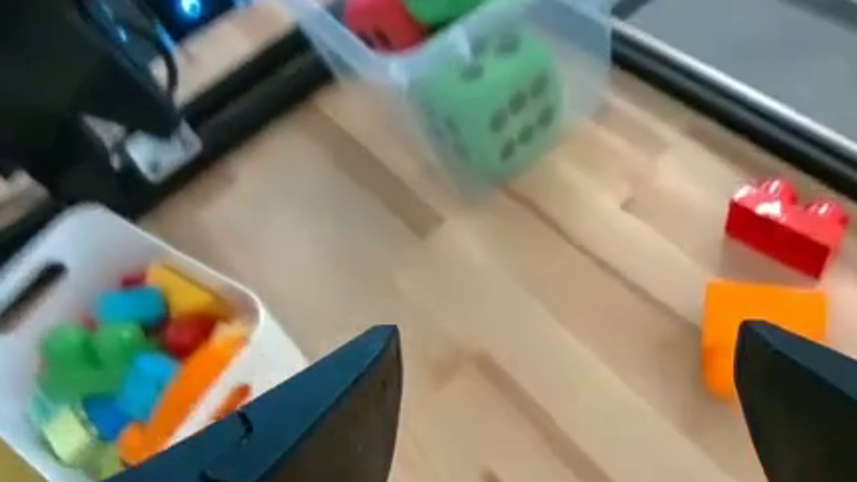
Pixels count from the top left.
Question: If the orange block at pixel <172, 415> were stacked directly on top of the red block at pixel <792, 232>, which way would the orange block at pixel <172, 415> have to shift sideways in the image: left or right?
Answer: Right

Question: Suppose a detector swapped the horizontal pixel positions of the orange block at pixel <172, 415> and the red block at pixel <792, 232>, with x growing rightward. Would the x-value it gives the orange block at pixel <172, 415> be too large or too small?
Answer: Too large

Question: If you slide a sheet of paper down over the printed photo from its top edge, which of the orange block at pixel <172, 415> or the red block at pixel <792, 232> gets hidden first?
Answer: The red block

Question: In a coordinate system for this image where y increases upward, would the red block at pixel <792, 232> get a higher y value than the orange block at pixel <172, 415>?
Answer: Yes

